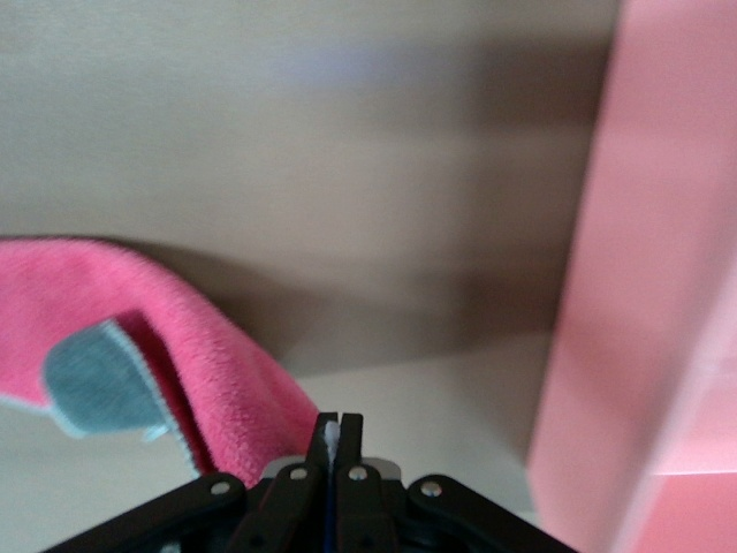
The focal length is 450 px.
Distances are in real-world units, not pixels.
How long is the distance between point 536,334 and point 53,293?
0.238 metres

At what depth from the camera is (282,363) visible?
0.252 metres

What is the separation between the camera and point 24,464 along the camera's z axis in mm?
289

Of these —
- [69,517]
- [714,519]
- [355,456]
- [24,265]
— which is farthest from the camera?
[69,517]

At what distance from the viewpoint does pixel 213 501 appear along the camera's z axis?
104 mm

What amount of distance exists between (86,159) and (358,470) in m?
0.175

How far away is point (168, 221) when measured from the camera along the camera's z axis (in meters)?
0.207

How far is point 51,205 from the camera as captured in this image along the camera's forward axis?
202 millimetres

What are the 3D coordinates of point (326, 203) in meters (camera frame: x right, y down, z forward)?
(-0.021, -0.034, 0.205)

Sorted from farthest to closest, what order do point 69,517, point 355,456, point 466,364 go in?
1. point 69,517
2. point 466,364
3. point 355,456

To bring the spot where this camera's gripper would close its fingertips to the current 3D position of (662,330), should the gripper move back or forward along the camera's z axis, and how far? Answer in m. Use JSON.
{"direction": "back", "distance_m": 0.018}

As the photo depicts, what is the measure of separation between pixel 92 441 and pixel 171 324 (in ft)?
0.528

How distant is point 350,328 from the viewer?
0.789ft

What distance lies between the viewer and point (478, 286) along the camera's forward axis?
22.9cm

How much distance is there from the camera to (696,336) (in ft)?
0.425

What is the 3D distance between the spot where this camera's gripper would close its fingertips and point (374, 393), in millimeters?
102

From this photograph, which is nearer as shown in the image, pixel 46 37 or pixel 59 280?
pixel 46 37

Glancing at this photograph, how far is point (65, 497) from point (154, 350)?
0.202m

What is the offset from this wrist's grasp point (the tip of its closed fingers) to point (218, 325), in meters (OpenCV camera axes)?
(-0.052, -0.041, 0.018)

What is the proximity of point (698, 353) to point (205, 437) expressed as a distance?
0.517 feet

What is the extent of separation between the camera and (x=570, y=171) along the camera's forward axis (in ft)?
0.653

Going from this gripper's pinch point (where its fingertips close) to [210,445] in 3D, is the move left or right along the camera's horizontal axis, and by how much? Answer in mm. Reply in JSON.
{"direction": "left", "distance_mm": 43}

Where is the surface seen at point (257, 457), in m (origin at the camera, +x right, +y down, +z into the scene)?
(-0.035, 0.056, 0.138)

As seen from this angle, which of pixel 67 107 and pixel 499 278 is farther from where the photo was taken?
pixel 499 278

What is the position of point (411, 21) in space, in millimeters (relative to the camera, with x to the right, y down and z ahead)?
(15, -98, 169)

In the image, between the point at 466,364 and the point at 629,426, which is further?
the point at 466,364

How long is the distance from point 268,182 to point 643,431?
6.99 inches
